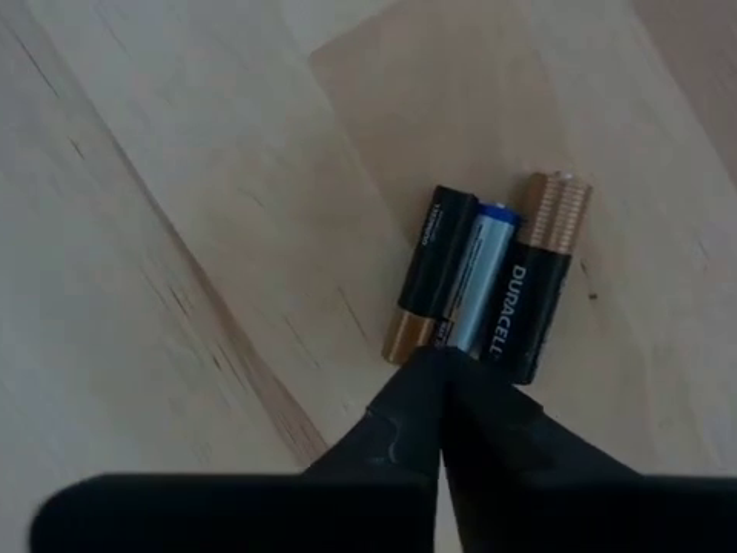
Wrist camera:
Operator: What's the camera depth reading for the spot at pixel [636, 214]? Roughly is fine.
Robot: Around 12 centimeters.
Operator: At what distance from the camera does the spot at pixel [588, 297] appear? Roughly is fine.
Robot: Looks like 12 centimeters.
Operator: How far is the spot at pixel [667, 91] from where the picture was taken? Roughly is fine.
Robot: Around 11 centimeters.
